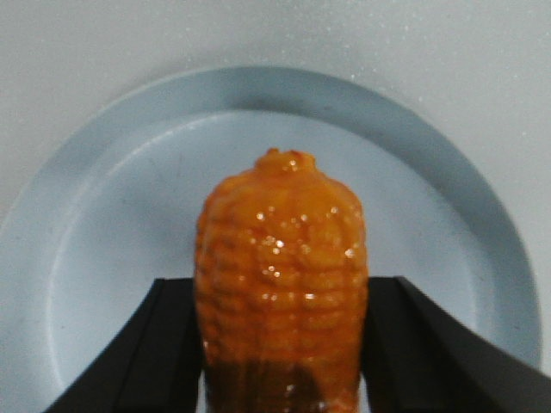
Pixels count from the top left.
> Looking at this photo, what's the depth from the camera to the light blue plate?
15.8 cm
